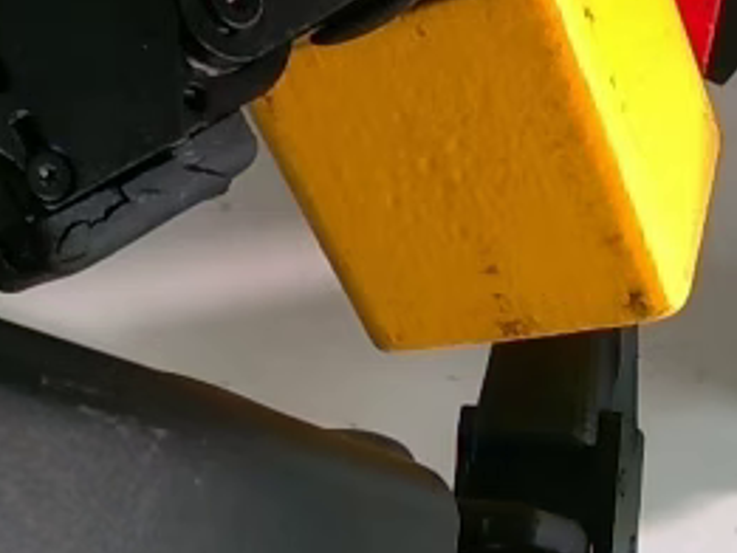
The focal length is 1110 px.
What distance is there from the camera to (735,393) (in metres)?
0.289

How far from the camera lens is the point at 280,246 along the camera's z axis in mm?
276

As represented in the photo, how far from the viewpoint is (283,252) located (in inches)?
10.89

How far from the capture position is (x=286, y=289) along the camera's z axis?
28.4 centimetres

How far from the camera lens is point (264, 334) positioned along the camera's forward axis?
0.294 m

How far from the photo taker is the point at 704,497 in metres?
0.311

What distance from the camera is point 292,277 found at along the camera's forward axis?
11.08 inches

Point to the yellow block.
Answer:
(498, 122)

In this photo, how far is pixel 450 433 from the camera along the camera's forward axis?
308 mm
